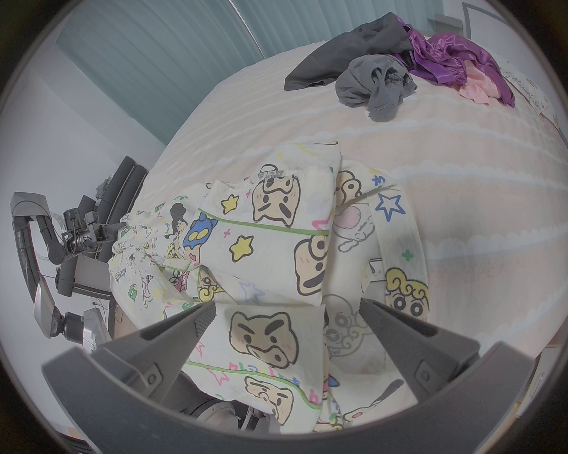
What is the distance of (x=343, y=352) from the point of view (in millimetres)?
86

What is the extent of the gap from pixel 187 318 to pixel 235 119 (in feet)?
1.291

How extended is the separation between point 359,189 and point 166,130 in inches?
94.99

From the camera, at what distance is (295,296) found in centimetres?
9.2

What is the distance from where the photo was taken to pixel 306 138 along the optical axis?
0.186 meters

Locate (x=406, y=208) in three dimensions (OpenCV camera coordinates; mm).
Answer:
(100, -16, 105)

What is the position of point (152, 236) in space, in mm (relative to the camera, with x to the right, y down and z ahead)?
(-249, 17, 233)

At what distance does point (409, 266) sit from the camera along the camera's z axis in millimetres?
88

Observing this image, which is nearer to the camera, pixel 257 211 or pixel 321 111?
pixel 257 211

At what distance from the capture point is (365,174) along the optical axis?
0.112 m

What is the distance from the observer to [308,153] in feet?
0.377

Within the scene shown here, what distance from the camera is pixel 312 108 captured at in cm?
21.2

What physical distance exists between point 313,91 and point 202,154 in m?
0.271

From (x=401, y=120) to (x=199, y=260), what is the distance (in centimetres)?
28.5

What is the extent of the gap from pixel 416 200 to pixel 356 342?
0.122 metres

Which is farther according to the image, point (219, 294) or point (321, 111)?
point (321, 111)

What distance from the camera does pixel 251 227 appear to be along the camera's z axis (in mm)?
121

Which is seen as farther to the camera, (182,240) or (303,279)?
(182,240)

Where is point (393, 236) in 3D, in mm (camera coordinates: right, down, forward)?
(84, 7, 102)

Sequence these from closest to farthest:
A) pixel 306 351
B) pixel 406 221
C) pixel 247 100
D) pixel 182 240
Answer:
pixel 306 351, pixel 406 221, pixel 182 240, pixel 247 100

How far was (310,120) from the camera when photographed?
199mm

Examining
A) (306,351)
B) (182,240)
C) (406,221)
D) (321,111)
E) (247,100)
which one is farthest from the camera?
(247,100)

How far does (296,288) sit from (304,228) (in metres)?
0.039
